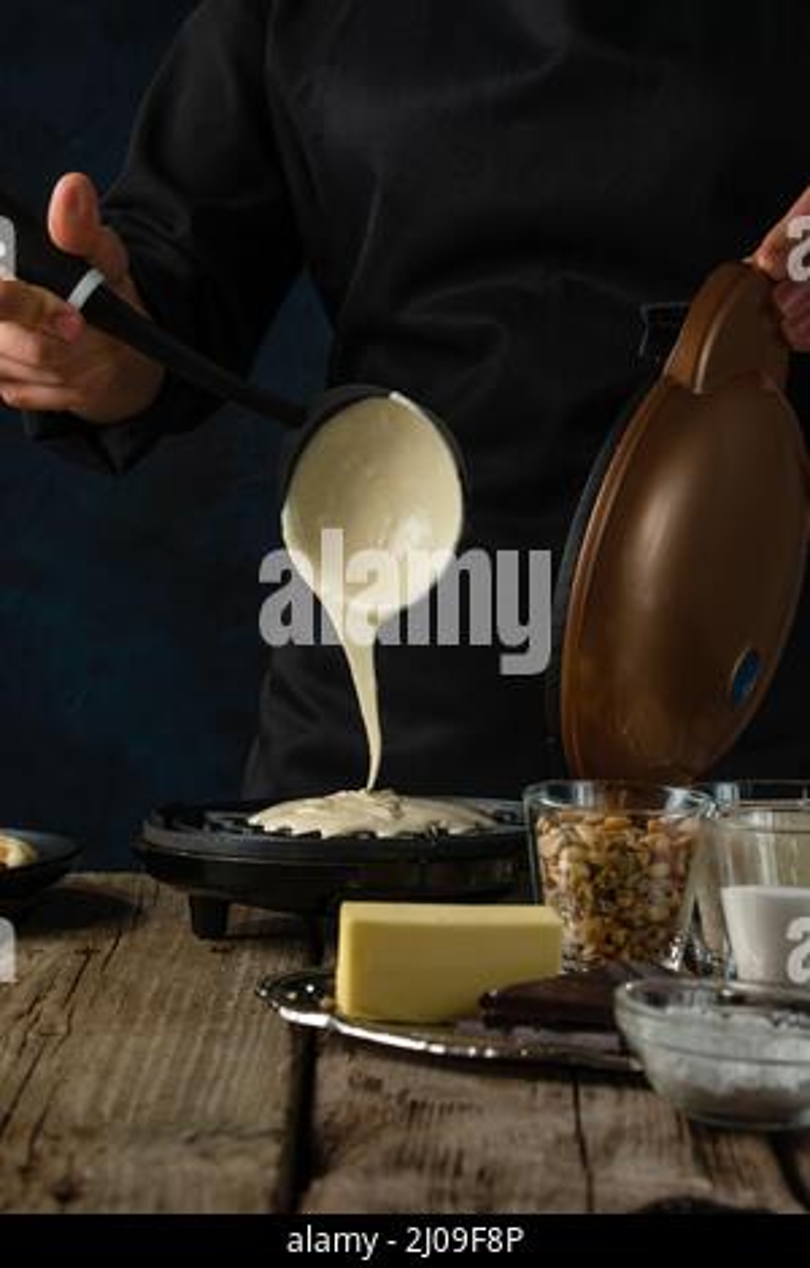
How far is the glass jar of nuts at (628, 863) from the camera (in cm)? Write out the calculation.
Edge pixels: (582, 780), (582, 970)
True span ≈ 8.3 cm
Apparent span = 970 - 780 = 190 px
Focal length ≈ 2930 px
Distance = focal length * true span / apparent span = 2930 * 8.3 / 190 = 128.0 cm
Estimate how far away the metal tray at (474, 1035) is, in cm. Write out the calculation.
Edge pixels: (256, 992), (641, 1074)
True span ≈ 15.5 cm
Apparent span = sqrt((641 - 256)^2 + (1074 - 992)^2) = 394 px
Distance = focal length * true span / apparent span = 2930 * 15.5 / 394 = 115.3 cm
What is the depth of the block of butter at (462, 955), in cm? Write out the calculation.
Edge pixels: (335, 962), (561, 965)
True span ≈ 9.2 cm
Apparent span = sqrt((561 - 335)^2 + (965 - 962)^2) = 226 px
Distance = focal length * true span / apparent span = 2930 * 9.2 / 226 = 119.3 cm
